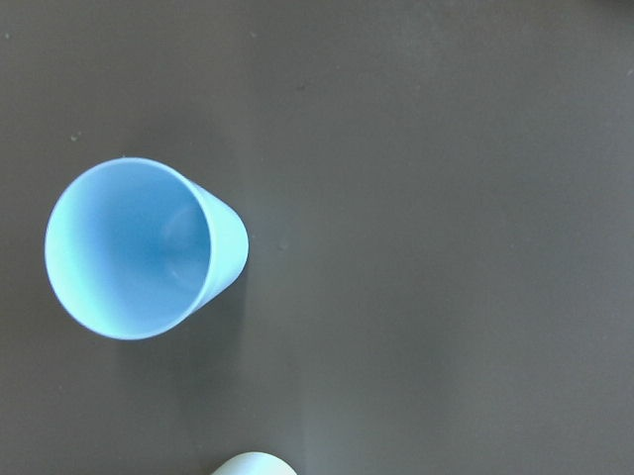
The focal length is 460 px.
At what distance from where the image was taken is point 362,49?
0.26m

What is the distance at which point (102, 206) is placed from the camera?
214 millimetres

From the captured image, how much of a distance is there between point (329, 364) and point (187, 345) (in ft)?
0.28

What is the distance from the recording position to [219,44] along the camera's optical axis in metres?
0.27

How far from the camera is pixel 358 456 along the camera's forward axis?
10.19 inches

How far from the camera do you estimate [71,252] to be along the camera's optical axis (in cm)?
20.7

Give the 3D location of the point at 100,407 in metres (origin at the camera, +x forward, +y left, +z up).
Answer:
(0.281, 0.134, -0.105)

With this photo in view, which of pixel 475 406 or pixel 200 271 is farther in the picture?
pixel 200 271

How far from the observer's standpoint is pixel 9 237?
29.2cm

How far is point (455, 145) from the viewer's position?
253mm

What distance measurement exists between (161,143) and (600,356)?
0.27m

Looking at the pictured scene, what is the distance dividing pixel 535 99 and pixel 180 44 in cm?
20.7

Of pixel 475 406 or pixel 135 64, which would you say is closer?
pixel 475 406

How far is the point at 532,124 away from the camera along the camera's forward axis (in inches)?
9.74

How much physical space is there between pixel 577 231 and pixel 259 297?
0.18 meters

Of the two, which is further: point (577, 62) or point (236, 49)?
point (236, 49)

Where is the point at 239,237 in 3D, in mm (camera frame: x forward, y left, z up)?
(243, 42, -1)

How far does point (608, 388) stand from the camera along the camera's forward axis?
0.789ft

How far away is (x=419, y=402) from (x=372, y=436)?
3.3 centimetres

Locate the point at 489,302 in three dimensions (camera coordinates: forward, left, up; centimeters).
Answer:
(25.0, -9.3, -3.6)
